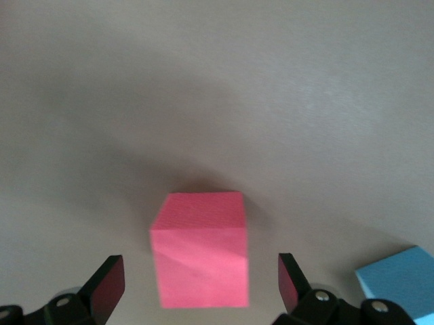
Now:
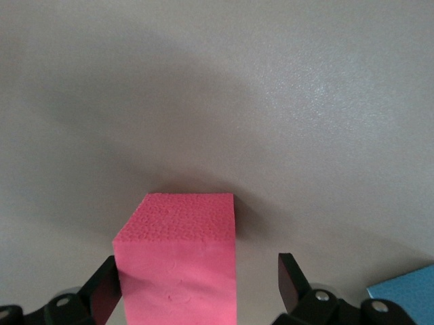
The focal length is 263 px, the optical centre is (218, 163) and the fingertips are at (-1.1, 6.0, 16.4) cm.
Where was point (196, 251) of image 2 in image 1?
[215, 236]
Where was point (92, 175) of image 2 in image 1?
[123, 178]
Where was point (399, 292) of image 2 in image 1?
[382, 273]
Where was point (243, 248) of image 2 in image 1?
[249, 238]
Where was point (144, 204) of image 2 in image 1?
[169, 201]
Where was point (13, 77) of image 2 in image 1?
[60, 100]
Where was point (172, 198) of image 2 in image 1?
[191, 196]
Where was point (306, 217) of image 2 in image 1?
[302, 211]
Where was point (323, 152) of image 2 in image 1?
[314, 155]
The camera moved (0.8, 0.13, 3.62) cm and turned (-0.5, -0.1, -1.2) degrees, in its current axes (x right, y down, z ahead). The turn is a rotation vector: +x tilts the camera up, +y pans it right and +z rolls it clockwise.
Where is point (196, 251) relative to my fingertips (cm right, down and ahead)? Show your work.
Match in image 1: (215, 236)
Lens distortion: small
With the camera's turn undone = (215, 236) rotated by (0.5, 0.1, 1.2) degrees = (214, 233)
Shift in x = 214 - 196 = 18 px
Pixels from centre = 214 - 218 = -4 px
Depth = (focal length * move right - pixels from centre * move ahead) / shift = (263 * 0.8 - (-4) * 3.62) / 18 = (210.4 - (-14.48)) / 18 = 224.88 / 18 = 12.5 cm
Right of the camera = (x - centre x) * depth / focal length = (196 - 218) * 12.5 / 263 = -1.0 cm
Down from the camera = (y - centre y) * depth / focal length = (251 - 163) * 12.5 / 263 = 4.2 cm
From the fingertips = (right, down, depth) - fingertips = (-1.0, 4.2, 12.5) - (-1.1, 6.0, 16.4) = (0.1, -1.8, -3.9) cm
Between the fingers? no
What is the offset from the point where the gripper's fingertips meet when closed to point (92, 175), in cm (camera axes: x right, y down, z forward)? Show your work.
Match in image 1: (123, 178)
Lens distortion: small
With the camera's turn undone = (123, 178) rotated by (0.5, 0.1, 1.2) degrees = (123, 174)
Shift in x = 123 - 92 = 31 px
Pixels from centre = 123 - 218 = -95 px
Depth = (focal length * move right - pixels from centre * move ahead) / shift = (263 * 0.8 - (-95) * 3.62) / 31 = (210.4 - (-343.9)) / 31 = 554.3 / 31 = 17.9 cm
Right of the camera = (x - centre x) * depth / focal length = (92 - 218) * 17.9 / 263 = -8.6 cm
Down from the camera = (y - centre y) * depth / focal length = (175 - 163) * 17.9 / 263 = 0.8 cm
From the fingertips = (right, down, depth) - fingertips = (-8.6, 0.8, 17.9) - (-1.1, 6.0, 16.4) = (-7.5, -5.2, 1.5) cm
Between the fingers? no
